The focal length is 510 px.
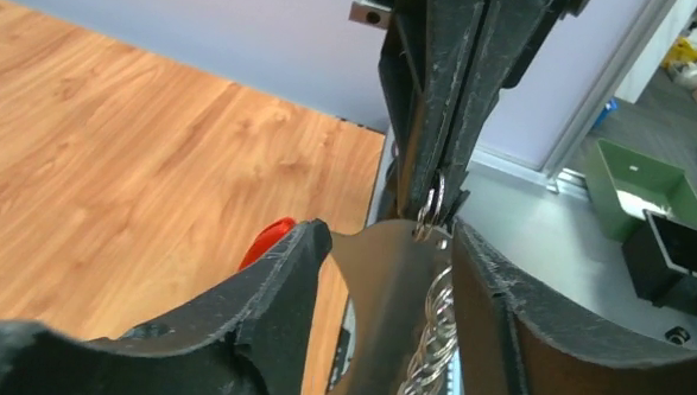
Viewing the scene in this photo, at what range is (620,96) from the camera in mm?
3781

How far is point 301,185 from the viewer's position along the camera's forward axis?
68.9 cm

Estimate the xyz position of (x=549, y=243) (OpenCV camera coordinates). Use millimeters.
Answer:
(300, 69, 748)

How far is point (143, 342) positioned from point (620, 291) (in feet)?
2.540

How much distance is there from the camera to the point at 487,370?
0.320 feet

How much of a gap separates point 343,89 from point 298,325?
78.6 cm

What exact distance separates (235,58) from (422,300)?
79.3 centimetres

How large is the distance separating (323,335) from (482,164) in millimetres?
463

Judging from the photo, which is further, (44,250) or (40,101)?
(40,101)

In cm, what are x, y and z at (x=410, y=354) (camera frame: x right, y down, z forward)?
(1.9, 4.8, 16.0)

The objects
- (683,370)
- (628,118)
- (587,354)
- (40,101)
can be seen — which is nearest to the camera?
(683,370)

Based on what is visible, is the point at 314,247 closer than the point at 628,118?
Yes

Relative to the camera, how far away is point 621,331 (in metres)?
0.077

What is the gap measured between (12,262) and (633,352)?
0.553m

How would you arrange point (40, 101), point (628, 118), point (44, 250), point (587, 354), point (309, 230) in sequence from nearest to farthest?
point (587, 354)
point (309, 230)
point (44, 250)
point (40, 101)
point (628, 118)

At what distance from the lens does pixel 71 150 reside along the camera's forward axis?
2.036 ft

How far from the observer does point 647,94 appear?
4084 millimetres

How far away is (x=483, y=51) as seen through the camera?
15.4 cm

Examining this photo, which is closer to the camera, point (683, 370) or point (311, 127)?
point (683, 370)

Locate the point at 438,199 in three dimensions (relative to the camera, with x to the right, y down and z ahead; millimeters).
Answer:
(29, 1, 161)

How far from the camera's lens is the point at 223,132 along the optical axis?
726 mm

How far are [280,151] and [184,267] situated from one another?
0.244 meters

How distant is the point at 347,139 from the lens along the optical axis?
2.626ft
